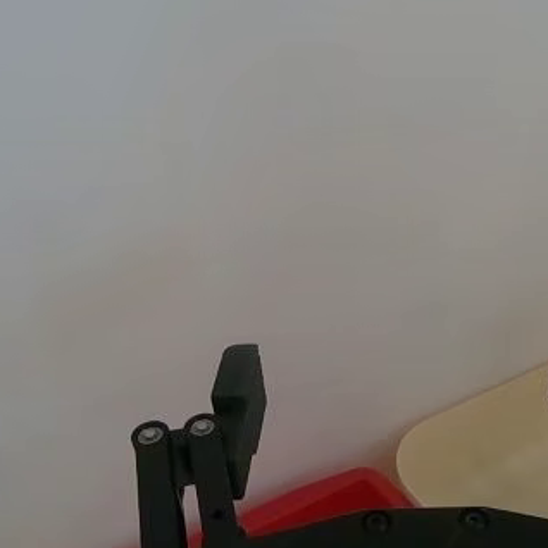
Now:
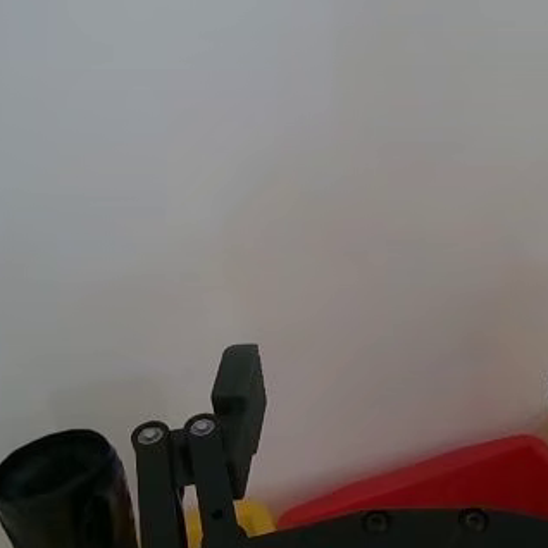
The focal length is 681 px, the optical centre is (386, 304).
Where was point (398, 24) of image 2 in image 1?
[191, 44]
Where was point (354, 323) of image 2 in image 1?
[163, 366]
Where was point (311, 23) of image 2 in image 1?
[86, 40]
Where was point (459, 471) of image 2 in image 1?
[293, 511]
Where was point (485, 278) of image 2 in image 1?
[307, 309]
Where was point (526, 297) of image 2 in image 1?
[353, 325]
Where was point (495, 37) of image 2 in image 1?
[300, 59]
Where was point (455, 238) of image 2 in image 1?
[272, 270]
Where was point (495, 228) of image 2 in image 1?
[314, 257]
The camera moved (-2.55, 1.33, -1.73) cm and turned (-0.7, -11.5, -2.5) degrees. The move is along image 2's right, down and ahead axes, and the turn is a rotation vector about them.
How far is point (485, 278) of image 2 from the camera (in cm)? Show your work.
Match in image 1: (307, 309)
Lens distortion: small
Without the rotation = (307, 309) rotated by (0.7, 11.5, 2.5) degrees = (444, 300)
Disparity in x = 444 - 485 = -41 px
Pixels from centre = 444 - 386 = 58 px
Depth = (focal length * move right - pixels from centre * move ahead) / disparity = (681 * (-2.55) - 58 * (-1.73)) / (-41) = (-1736.55 - (-100.34)) / (-41) = -1636.21 / (-41) = 39.9 cm
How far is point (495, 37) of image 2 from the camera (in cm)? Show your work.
Match in image 1: (300, 59)
Lens distortion: small
Without the rotation = (300, 59) rotated by (0.7, 11.5, 2.5) degrees = (448, 50)
Disparity in x = 448 - 495 = -47 px
Pixels from centre = 448 - 386 = 62 px
Depth = (focal length * move right - pixels from centre * move ahead) / disparity = (681 * (-2.55) - 62 * (-1.73)) / (-47) = (-1736.55 - (-107.26)) / (-47) = -1629.29 / (-47) = 34.7 cm
